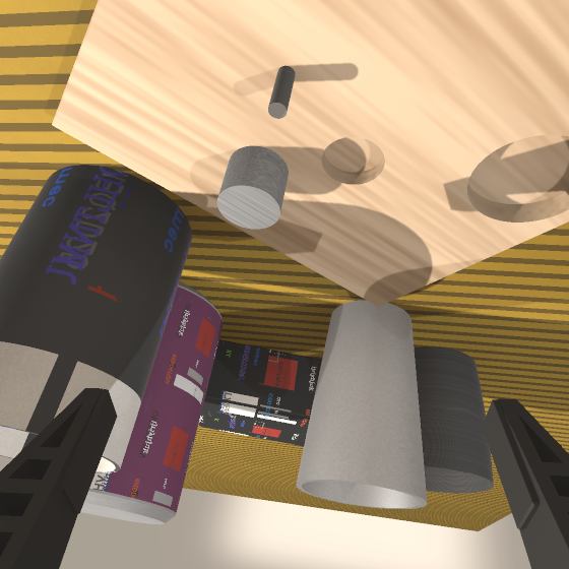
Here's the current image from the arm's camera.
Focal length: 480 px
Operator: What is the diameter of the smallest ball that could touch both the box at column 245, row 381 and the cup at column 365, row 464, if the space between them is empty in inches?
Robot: 1.5
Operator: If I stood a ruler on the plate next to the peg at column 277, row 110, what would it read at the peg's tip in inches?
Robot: 0.6
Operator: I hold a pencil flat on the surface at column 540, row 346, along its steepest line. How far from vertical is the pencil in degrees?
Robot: 90
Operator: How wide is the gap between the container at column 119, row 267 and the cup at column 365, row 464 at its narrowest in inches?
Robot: 2.9
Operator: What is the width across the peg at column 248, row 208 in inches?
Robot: 0.8
